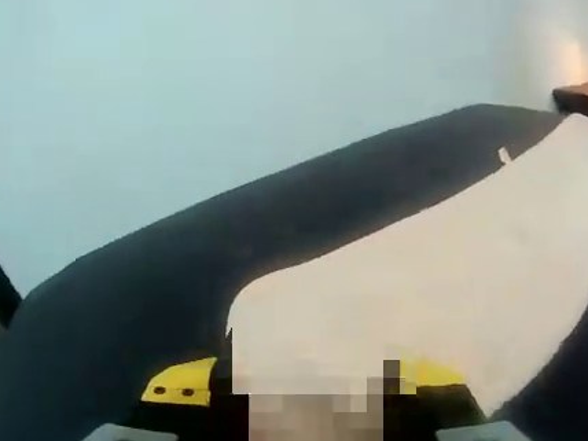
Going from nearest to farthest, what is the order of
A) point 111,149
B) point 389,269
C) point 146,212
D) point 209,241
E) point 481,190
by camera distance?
point 389,269, point 481,190, point 209,241, point 111,149, point 146,212

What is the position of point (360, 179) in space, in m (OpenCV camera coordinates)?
(0.084, -0.053, 0.362)

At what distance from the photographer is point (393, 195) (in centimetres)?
29.7

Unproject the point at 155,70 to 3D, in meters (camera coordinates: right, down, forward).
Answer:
(-0.213, -0.232, 0.370)

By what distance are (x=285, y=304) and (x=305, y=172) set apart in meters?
0.292

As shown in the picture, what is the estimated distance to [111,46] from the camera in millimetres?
323

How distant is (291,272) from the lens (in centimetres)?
21.3

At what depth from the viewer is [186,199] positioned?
0.464 m

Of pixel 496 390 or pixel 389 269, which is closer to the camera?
pixel 496 390

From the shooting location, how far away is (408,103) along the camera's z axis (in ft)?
1.842

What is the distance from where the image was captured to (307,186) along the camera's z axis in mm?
392

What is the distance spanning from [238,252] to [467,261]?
206 mm

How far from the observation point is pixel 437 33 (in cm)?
52.5

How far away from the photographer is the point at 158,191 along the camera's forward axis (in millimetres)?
441

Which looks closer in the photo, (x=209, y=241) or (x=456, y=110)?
(x=209, y=241)

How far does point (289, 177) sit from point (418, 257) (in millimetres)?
285

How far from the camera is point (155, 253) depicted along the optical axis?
33.9 cm

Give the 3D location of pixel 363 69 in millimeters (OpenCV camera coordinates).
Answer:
(131, -293, 499)

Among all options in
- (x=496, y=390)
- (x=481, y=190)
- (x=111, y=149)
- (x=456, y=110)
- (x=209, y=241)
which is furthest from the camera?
(x=456, y=110)

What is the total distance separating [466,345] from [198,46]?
0.489 meters

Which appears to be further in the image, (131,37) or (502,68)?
(502,68)

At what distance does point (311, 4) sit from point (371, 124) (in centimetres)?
26.5

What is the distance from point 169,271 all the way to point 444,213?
0.912 ft
